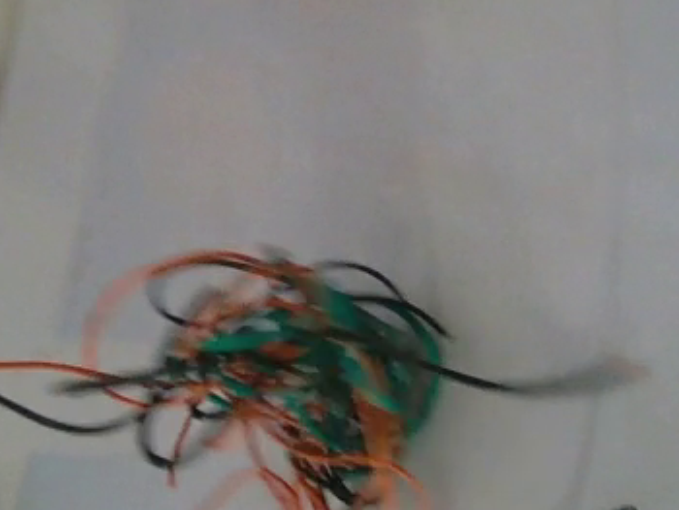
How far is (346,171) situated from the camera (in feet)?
0.870

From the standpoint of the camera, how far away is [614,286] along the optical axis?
0.605 feet

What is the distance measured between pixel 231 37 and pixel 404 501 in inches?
8.36

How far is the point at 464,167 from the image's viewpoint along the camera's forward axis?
0.226 m

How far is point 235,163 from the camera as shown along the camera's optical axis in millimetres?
318

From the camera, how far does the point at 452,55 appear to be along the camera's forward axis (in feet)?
0.778

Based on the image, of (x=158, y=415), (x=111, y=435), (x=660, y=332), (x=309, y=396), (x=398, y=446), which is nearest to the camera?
(x=660, y=332)

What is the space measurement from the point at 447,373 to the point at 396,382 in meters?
0.017

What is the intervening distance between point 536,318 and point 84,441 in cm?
27.1

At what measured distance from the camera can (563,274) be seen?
19.6cm

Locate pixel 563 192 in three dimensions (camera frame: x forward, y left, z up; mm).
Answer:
(200, -58, 16)

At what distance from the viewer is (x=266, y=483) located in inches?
10.66

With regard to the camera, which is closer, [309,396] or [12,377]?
[309,396]

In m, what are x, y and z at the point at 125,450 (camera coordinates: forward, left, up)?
(0.351, 0.100, -0.092)

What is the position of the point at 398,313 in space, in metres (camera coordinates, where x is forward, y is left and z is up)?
(0.231, -0.018, -0.018)

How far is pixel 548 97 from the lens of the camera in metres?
0.208

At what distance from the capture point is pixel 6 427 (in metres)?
0.467

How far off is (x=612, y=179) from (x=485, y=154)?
41mm

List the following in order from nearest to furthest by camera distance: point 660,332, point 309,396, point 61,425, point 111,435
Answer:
point 660,332
point 309,396
point 111,435
point 61,425

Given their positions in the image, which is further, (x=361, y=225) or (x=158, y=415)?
(x=158, y=415)

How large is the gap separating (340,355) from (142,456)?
184 mm

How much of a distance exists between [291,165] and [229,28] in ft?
0.287

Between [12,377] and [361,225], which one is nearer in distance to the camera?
[361,225]
